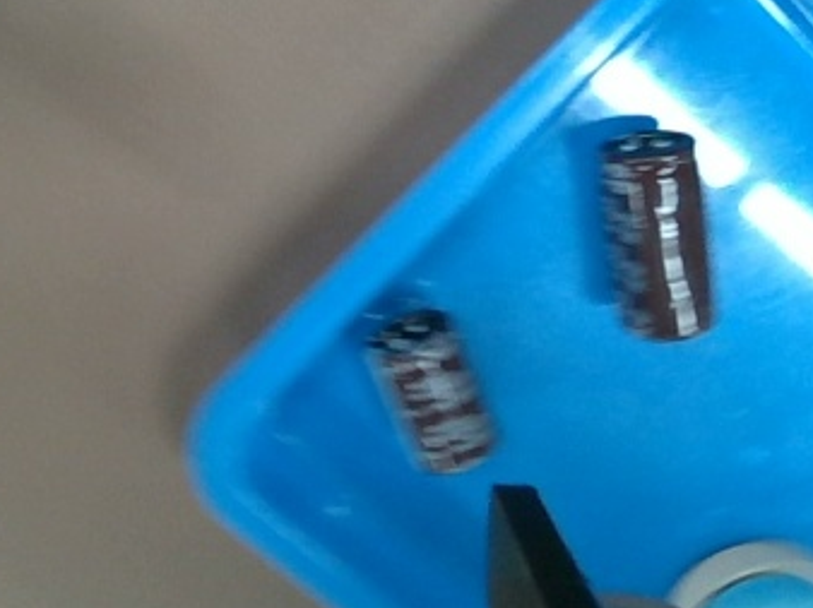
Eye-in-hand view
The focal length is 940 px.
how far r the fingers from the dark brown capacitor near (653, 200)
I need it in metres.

About 0.174 metres.

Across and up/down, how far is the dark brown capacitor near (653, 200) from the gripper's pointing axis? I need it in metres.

Right 0.120 metres, up 0.048 metres.

